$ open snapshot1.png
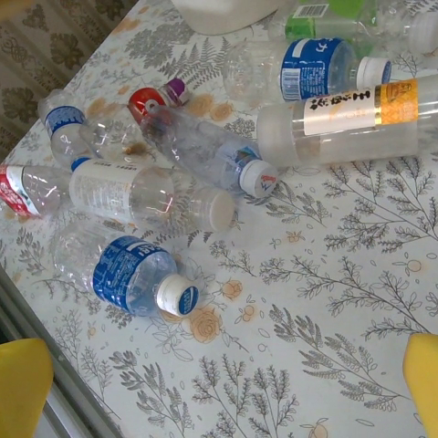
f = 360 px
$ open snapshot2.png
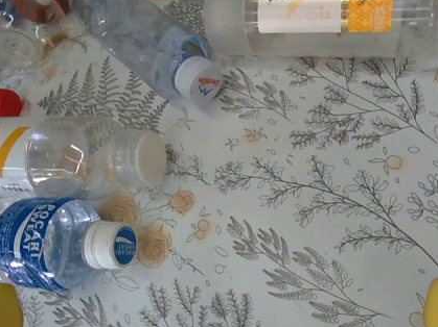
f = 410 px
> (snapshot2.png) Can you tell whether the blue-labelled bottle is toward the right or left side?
left
